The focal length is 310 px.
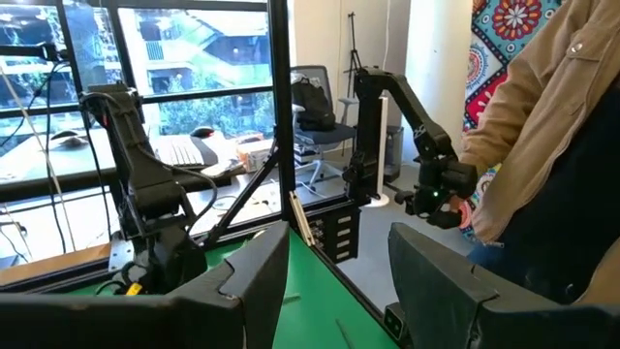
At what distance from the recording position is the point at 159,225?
464mm

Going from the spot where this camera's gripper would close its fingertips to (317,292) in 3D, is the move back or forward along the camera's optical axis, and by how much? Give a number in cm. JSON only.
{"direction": "forward", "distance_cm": 55.7}

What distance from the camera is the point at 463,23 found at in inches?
113.64

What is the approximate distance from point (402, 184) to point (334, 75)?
1437mm

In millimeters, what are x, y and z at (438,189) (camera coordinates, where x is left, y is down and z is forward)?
(-221, 21, 552)

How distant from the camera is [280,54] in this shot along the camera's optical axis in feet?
2.302

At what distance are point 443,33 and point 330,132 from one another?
4.784 ft

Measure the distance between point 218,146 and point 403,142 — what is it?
274.9 centimetres

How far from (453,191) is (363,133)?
40.1 cm

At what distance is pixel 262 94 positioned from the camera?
3.607 m

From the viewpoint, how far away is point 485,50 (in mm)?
1772

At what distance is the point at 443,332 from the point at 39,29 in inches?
137.78

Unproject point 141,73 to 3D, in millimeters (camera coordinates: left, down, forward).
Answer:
(1676, -1022, 3047)

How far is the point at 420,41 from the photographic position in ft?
10.729

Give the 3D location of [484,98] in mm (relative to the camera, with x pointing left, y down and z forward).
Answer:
(-1027, -473, 1861)

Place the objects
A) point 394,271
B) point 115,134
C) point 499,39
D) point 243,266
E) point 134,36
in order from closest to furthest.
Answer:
point 243,266
point 394,271
point 115,134
point 499,39
point 134,36

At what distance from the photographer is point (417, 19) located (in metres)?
3.235

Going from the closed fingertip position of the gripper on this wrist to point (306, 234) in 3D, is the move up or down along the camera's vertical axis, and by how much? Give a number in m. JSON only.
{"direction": "down", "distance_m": 0.132}

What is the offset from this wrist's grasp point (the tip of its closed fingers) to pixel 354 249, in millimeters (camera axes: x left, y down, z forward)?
(-128, 224, 950)

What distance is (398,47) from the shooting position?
363.0 centimetres

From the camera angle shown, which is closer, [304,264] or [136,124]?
[136,124]

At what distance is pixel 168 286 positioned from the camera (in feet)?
1.504

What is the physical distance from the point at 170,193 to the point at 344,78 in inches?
132.51

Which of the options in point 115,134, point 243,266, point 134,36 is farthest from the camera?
point 134,36

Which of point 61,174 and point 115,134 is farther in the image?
point 61,174

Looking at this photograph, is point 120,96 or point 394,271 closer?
point 394,271

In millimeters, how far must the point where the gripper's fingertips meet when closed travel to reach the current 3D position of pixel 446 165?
494
